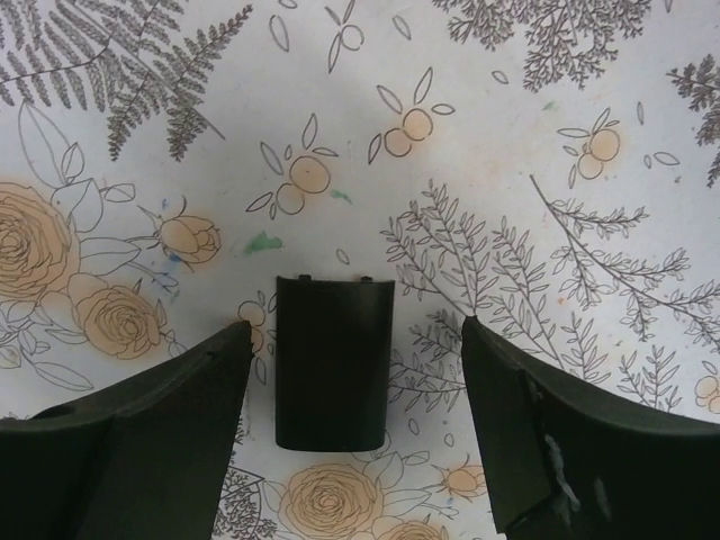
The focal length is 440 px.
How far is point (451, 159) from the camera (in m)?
0.139
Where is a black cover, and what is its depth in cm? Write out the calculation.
Position in the image: (333, 323)
Endpoints: (276, 363), (388, 365)
Size in pixels = sqrt((388 - 276)^2 + (365 - 363)^2) = 112 px
Real size: about 3.9 cm
Distance from the camera = focal length * real size / size in pixels = 440 * 3.9 / 112 = 15.3 cm
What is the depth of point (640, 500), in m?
0.057
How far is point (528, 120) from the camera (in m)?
0.137
